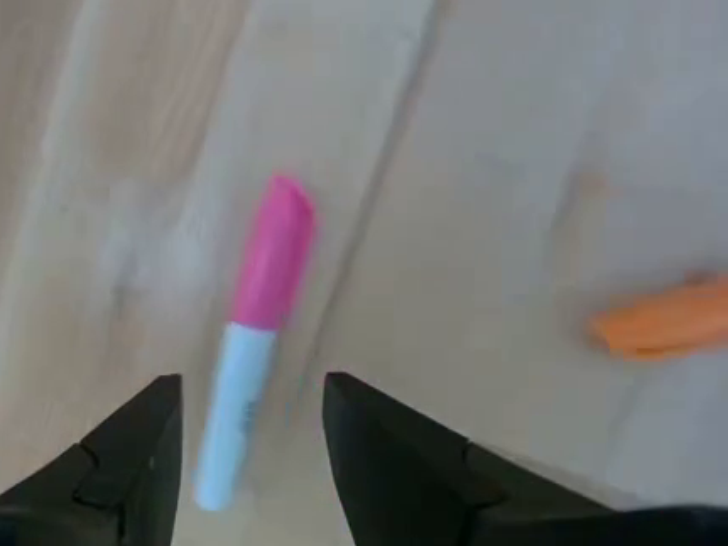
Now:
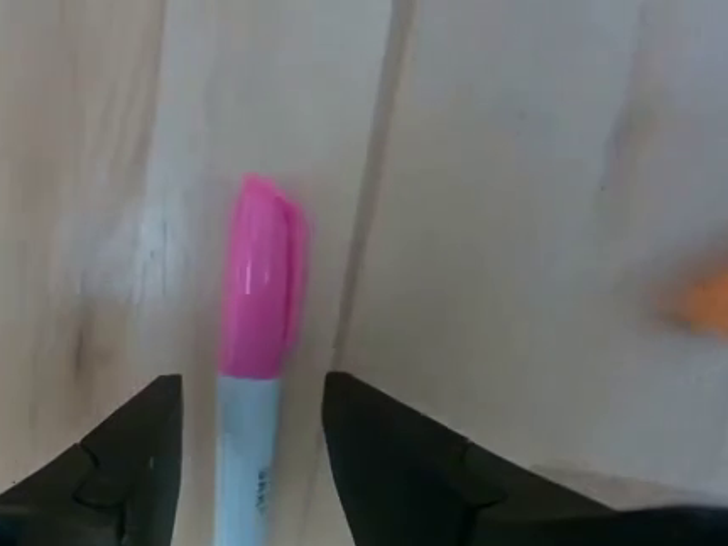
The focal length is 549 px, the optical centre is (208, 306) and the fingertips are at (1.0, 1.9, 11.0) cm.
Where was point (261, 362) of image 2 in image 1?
[264, 317]
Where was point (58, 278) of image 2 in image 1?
[111, 241]
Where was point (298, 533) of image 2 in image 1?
[274, 456]
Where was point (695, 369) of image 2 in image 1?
[608, 384]
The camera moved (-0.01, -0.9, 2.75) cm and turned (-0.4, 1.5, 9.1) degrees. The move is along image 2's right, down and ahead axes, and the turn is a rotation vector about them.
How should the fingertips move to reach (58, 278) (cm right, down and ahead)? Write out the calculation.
In image 1: (111, 241)
Lens distortion: small
Without the rotation = (111, 241) rotated by (0.4, -1.5, -9.1) degrees = (87, 254)
Parallax in x = 87 - 58 = 29 px
Pixels from centre = 87 - 208 = -121 px
Depth = (focal length · move right - pixels from centre · move ahead) / parallax = (549 · (-0.01) - (-121) · 2.75) / 29 = (-5.49 - (-332.75)) / 29 = 327.26 / 29 = 11.3 cm
Right of the camera = (x - centre x) · depth / focal length = (58 - 208) · 11.3 / 549 = -3.1 cm
Down from the camera = (y - centre y) · depth / focal length = (278 - 306) · 11.3 / 549 = -0.6 cm
Offset = (right, down, depth) - fingertips = (-3.1, -0.6, 11.3) - (1.0, 1.9, 11.0) = (-4.1, -2.5, 0.3) cm
Between the fingers? no
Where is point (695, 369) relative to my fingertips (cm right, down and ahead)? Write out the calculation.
In image 1: (608, 384)
Lens distortion: small
Without the rotation = (608, 384) rotated by (0.4, -1.5, -9.1) degrees = (593, 317)
Parallax in x = 593 - 695 = -102 px
Pixels from centre = 593 - 208 = 385 px
Depth = (focal length · move right - pixels from centre · move ahead) / parallax = (549 · (-0.01) - 385 · 2.75) / (-102) = (-5.49 - 1058.75) / (-102) = -1064.24 / (-102) = 10.4 cm
Right of the camera = (x - centre x) · depth / focal length = (695 - 208) · 10.4 / 549 = 9.2 cm
Down from the camera = (y - centre y) · depth / focal length = (369 - 306) · 10.4 / 549 = 1.2 cm
Offset = (right, down, depth) - fingertips = (9.2, 1.2, 10.4) - (1.0, 1.9, 11.0) = (8.2, -0.7, -0.6) cm
Between the fingers? no
